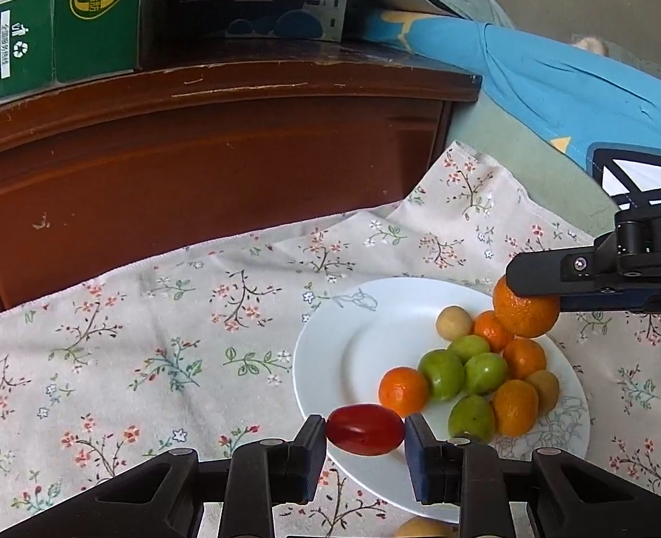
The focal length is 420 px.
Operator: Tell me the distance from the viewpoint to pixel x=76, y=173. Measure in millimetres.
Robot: That's 261 mm.
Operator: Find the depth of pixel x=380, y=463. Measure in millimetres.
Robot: Roughly 201 mm.
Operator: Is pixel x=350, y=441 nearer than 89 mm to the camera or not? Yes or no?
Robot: no
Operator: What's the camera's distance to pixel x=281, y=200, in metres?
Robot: Somewhere near 0.373 m.
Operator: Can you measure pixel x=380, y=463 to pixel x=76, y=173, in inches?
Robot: Straight line: 11.1 in.
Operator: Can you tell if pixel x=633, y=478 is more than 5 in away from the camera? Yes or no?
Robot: yes
